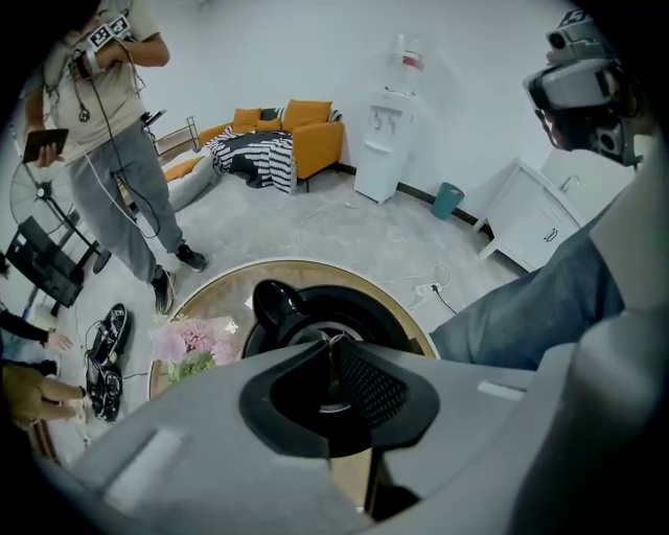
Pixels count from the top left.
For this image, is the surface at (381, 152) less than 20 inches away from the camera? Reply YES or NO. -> NO.
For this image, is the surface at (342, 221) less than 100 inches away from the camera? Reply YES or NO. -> YES.
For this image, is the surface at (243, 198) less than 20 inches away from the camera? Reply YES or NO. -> NO.
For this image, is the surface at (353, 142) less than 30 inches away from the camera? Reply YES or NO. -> NO.
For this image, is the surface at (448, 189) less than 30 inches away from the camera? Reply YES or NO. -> NO.
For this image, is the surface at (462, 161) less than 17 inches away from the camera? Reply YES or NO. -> NO.
